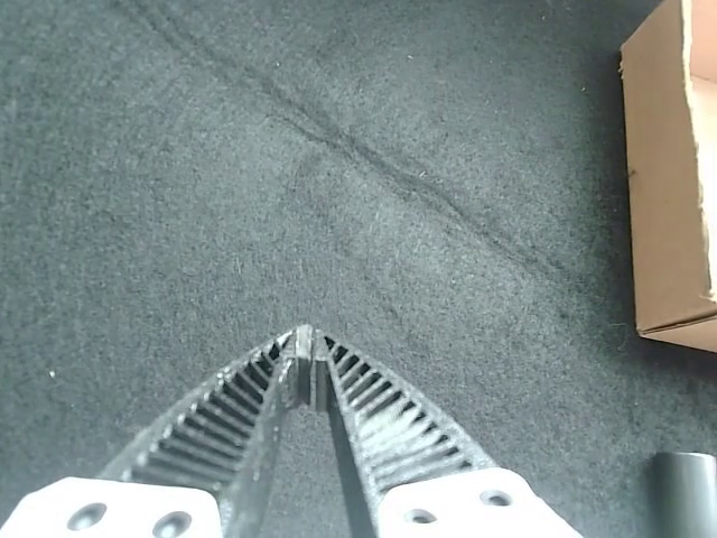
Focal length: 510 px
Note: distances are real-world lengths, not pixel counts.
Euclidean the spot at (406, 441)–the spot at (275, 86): 0.177 m
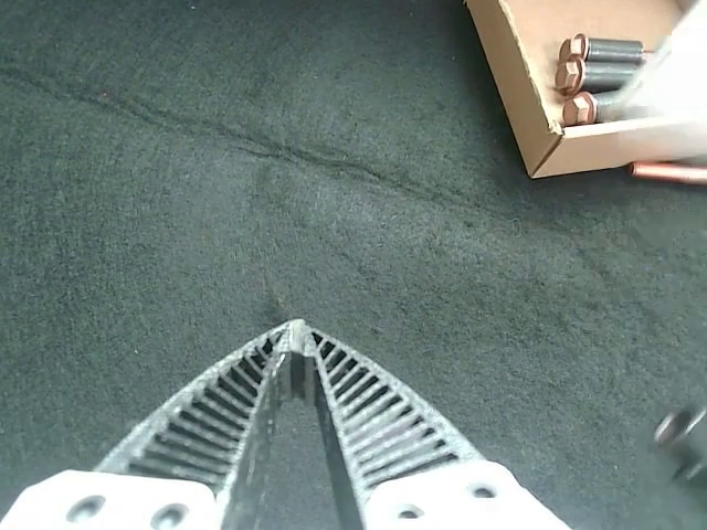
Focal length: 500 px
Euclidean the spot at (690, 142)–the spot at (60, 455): 0.325 m
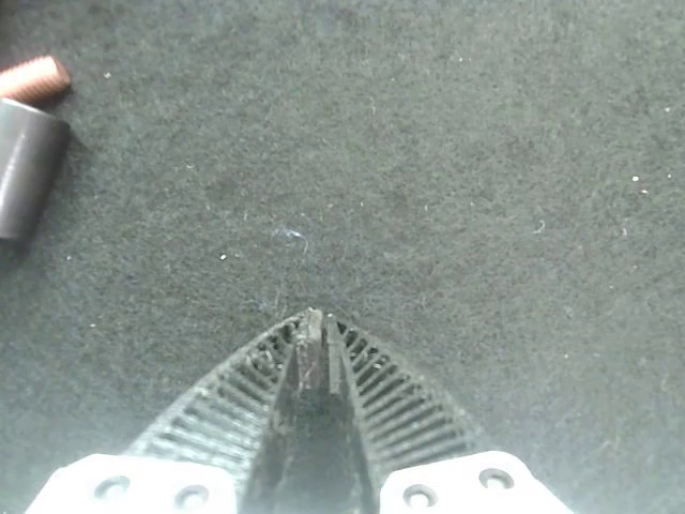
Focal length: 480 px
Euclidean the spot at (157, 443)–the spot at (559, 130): 0.119 m
